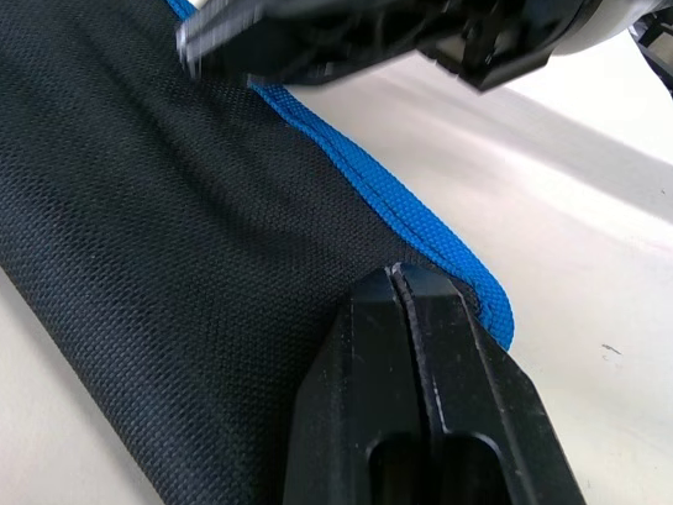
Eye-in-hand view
[INFO] the point at column 513, row 261 camera depth: 0.139 m
[INFO] the point at column 269, row 254 distance to camera: 0.098 m
[INFO] the point at column 599, row 463 / the point at column 513, row 261 distance: 0.055 m
[INFO] distance camera to the point at column 24, row 315: 0.082 m
[INFO] camera depth of the point at column 642, row 416: 0.117 m
[INFO] the point at column 256, row 187 z-depth: 0.110 m
[INFO] the point at column 269, row 254 ↔ the point at column 24, row 315 distance: 0.043 m
[INFO] depth reading for the point at column 135, row 374: 0.077 m
